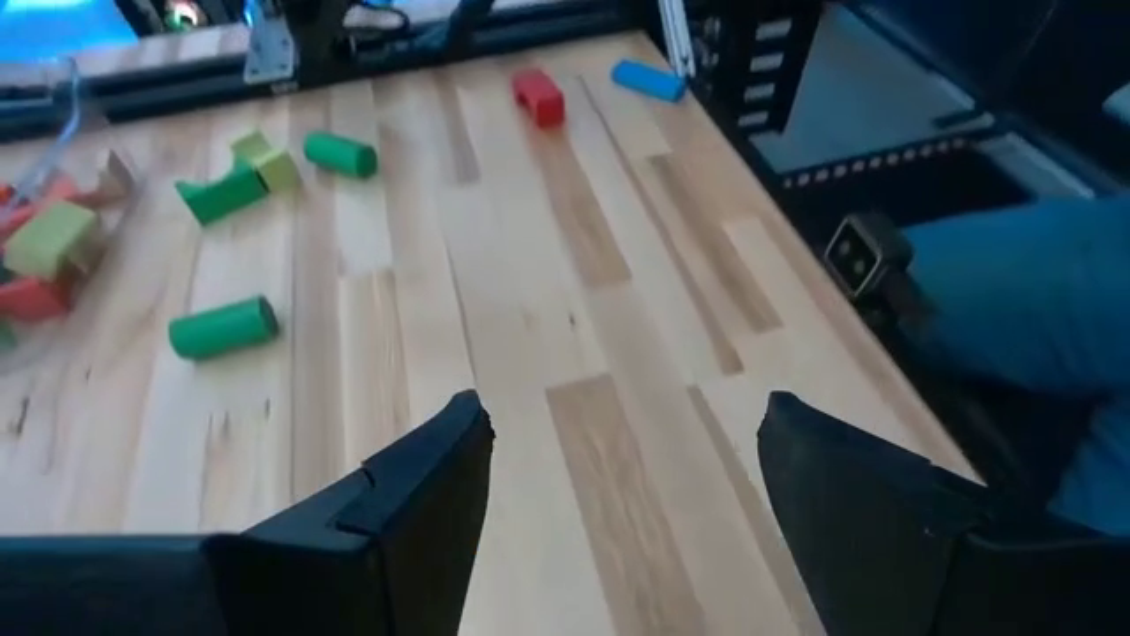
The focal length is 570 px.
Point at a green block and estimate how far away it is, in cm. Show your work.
Position in the image: (53, 235)
Edges: (19, 273), (78, 205)
Apparent size = sqrt((78 - 19)^2 + (273 - 205)^2) = 90 px
Real size ≈ 6.8 cm
Distance = focal length * real size / apparent size = 570 * 6.8 / 90 = 43.1 cm
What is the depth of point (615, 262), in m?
0.446
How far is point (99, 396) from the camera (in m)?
0.389
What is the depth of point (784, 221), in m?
0.466
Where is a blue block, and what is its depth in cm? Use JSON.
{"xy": [641, 78], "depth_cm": 58.0}
